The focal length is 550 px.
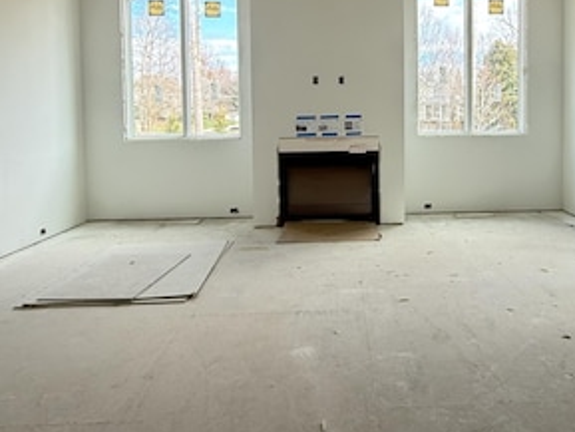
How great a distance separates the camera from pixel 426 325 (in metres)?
3.12

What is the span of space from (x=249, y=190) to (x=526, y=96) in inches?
138

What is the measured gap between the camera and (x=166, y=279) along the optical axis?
4253 millimetres

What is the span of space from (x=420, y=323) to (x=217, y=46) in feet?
15.0

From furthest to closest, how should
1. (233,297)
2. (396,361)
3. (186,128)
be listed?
(186,128) → (233,297) → (396,361)

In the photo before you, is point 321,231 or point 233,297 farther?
point 321,231

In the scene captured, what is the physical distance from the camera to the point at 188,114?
21.9 ft

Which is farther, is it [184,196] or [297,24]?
[184,196]

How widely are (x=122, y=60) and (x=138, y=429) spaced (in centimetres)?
519

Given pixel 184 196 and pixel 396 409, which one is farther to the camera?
pixel 184 196

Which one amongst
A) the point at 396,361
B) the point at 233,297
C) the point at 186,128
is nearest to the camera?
the point at 396,361

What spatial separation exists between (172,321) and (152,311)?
251 mm

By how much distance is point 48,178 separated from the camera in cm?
603

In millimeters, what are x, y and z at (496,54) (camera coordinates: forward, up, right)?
(6128, 1943, 2521)

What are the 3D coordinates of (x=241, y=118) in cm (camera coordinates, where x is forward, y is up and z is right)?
(665, 121, -52)

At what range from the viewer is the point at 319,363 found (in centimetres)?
276

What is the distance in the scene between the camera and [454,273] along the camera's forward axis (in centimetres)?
404

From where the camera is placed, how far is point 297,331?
10.4 feet

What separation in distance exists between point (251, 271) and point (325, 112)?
216 cm

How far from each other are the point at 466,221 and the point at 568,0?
9.40 feet

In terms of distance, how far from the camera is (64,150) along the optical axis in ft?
20.7

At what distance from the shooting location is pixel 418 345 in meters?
2.87

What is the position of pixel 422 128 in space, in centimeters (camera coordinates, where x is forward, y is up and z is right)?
(635, 107, 164)
